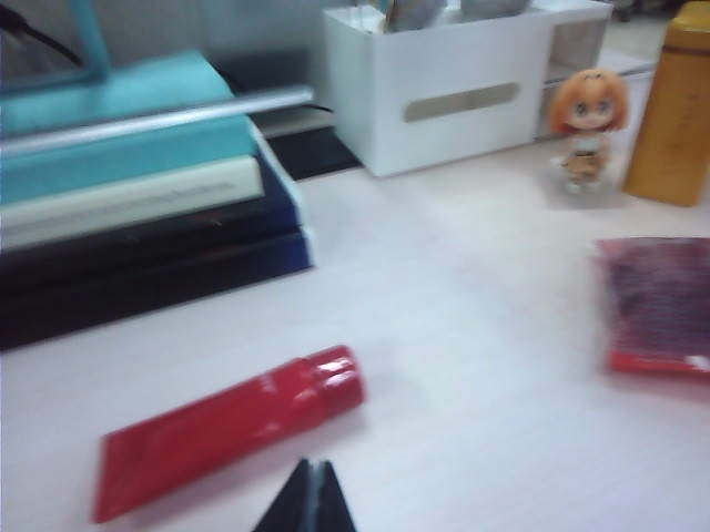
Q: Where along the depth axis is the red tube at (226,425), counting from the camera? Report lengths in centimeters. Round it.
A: approximately 23 cm
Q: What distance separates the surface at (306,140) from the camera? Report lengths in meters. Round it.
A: approximately 0.53 m
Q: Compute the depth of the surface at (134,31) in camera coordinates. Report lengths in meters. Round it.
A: approximately 0.48 m
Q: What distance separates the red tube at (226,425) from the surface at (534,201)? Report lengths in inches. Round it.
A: approximately 12 in
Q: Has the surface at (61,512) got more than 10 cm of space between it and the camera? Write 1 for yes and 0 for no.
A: 1
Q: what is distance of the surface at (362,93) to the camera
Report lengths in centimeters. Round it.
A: approximately 43 cm
